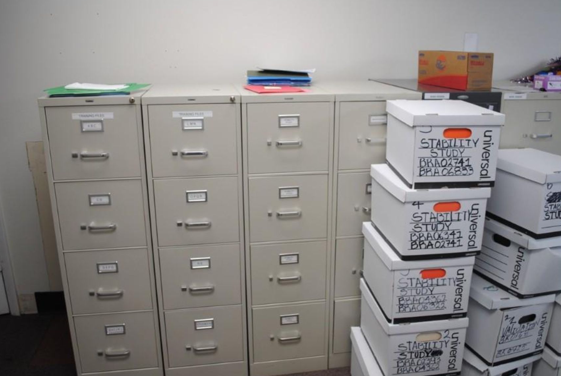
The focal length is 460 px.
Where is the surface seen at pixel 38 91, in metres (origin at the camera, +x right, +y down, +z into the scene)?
(-1.28, -0.51, 2.46)

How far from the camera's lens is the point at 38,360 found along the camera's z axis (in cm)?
242

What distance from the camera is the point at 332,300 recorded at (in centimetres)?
227

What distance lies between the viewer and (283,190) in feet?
6.85

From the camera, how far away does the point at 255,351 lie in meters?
2.27

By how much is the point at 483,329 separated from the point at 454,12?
179 centimetres

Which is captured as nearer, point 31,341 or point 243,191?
point 243,191

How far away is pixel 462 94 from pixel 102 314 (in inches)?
76.7

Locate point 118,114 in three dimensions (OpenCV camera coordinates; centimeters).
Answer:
(-67, -30, 192)

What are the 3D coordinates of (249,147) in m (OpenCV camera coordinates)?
(-0.14, -0.18, 2.02)

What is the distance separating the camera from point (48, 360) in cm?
241

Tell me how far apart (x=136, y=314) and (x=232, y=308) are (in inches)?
17.6

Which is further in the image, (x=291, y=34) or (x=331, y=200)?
(x=291, y=34)

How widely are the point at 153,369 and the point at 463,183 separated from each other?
65.7 inches

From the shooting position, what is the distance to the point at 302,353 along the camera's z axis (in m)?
2.31

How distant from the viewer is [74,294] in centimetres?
210

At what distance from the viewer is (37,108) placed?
251cm

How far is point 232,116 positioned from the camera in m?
1.97

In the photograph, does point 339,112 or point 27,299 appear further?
point 27,299

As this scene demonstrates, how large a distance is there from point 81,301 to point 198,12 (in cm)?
156

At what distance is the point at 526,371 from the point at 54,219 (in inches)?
87.2
